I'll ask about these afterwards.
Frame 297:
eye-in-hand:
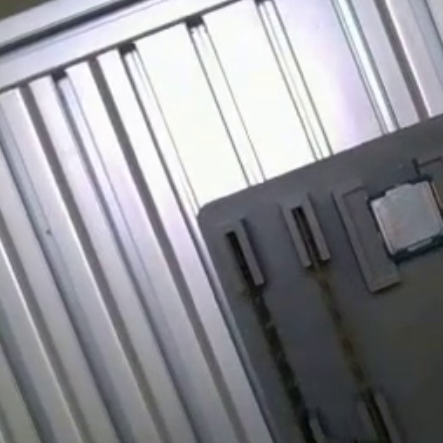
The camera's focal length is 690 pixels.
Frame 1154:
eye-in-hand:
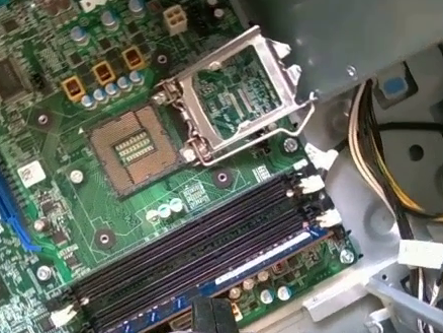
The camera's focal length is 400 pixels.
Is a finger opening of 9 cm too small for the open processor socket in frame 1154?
no
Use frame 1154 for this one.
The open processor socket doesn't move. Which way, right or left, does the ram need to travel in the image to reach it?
left
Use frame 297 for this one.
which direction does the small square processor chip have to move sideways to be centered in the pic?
left
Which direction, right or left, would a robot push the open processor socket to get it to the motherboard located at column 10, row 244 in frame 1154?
left
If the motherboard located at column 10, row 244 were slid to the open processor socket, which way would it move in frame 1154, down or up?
up
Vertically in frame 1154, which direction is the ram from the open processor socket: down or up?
down
